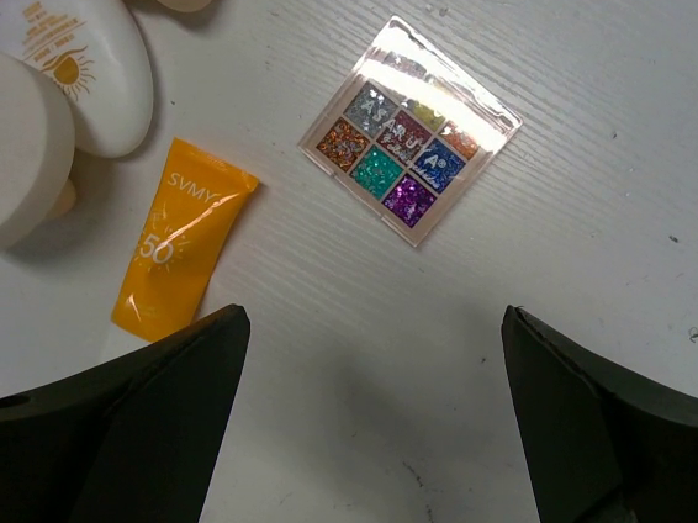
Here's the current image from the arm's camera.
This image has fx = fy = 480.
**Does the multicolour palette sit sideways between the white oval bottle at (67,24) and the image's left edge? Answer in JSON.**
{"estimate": "no"}

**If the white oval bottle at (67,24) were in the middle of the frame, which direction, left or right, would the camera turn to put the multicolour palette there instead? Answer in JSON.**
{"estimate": "right"}

